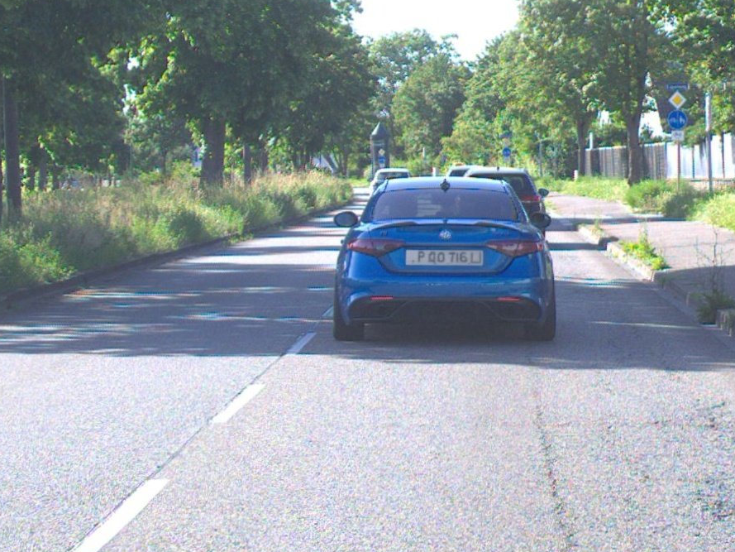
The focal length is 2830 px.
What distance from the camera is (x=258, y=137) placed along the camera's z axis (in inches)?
3063

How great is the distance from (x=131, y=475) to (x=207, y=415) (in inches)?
138

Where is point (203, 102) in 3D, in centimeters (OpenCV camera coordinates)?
(-444, -467, 7706)

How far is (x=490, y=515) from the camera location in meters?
12.9

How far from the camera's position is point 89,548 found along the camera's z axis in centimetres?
1181

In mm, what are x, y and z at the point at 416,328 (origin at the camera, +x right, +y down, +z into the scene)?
(394, 419, 22918)

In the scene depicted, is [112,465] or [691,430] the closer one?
[112,465]

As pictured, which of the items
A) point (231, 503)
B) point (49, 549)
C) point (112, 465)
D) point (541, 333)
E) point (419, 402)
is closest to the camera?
point (49, 549)

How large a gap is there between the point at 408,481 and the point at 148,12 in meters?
27.5

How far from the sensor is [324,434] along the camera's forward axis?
1676 cm

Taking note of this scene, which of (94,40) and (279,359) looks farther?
(94,40)

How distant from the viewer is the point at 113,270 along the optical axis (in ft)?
129

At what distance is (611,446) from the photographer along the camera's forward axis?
16.1 meters

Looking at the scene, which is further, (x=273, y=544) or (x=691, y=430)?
(x=691, y=430)

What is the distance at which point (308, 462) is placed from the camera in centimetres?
1515

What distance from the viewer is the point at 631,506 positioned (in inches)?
520

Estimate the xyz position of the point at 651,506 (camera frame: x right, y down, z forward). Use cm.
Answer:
(132, 107, 1323)

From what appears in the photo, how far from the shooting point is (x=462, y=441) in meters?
16.3

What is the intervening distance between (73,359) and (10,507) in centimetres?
1049

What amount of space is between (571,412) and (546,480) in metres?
3.91

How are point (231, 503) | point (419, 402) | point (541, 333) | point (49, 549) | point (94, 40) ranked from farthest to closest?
point (94, 40) > point (541, 333) > point (419, 402) > point (231, 503) > point (49, 549)

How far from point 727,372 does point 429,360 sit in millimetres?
2607

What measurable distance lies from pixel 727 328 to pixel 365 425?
1048 centimetres
